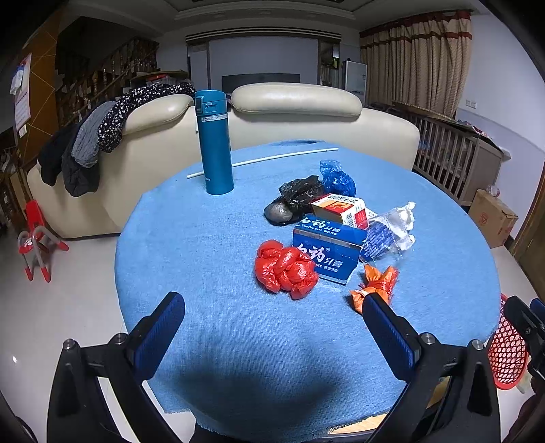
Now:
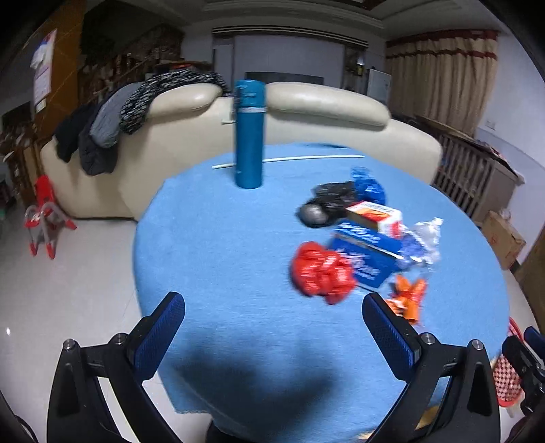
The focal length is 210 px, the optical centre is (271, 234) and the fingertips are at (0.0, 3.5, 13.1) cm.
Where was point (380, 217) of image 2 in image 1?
[343, 209]
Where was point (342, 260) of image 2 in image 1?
[302, 256]
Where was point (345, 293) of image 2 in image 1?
[308, 288]
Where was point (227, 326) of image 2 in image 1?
[196, 327]
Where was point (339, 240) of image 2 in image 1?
[300, 235]
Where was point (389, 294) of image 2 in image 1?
[360, 285]
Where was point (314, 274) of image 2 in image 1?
[273, 272]
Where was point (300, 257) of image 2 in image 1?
[260, 256]
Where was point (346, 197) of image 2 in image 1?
[310, 191]
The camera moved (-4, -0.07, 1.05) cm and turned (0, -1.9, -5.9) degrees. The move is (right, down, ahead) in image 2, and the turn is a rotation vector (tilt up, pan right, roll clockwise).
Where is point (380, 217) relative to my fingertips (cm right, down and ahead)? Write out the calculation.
Same point in image 1: (343, 209)
Lens distortion: too large to triangulate
Depth: about 25.7 cm
Right of the camera: about 14.8 cm
Down from the camera: about -2.3 cm
From the fingertips = (right, down, depth) - fingertips = (14.8, -2.3, 25.7) - (0.0, 3.5, 13.1) = (14.8, -5.8, 12.6) cm
Between the fingers? no
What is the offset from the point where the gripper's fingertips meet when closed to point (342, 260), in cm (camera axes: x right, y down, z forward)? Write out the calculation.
Same point in image 1: (302, 256)
Lens distortion: too large to triangulate
Depth: about 22.2 cm
Right of the camera: about 7.8 cm
Down from the camera: about 2.9 cm
From the fingertips = (right, down, depth) - fingertips = (7.8, 2.9, 22.2) - (0.0, 3.5, 13.1) = (7.8, -0.6, 9.1) cm
Between the fingers? no
